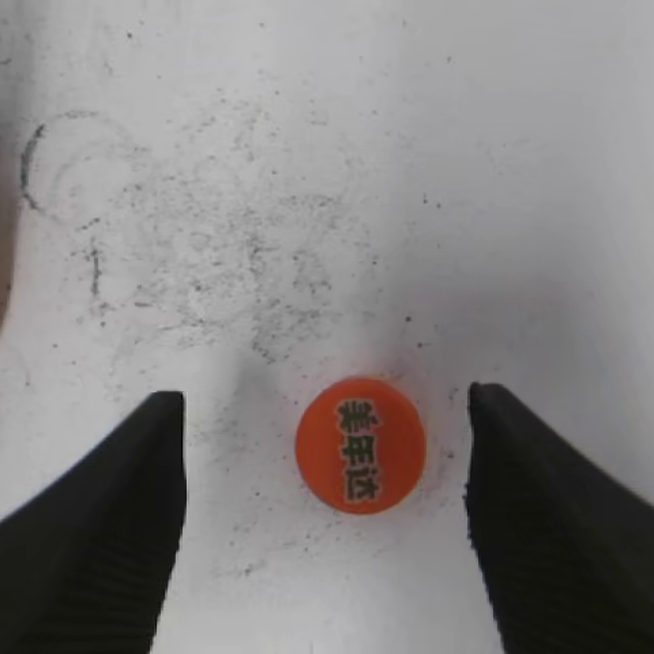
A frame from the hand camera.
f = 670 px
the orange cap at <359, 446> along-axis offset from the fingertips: 2 cm
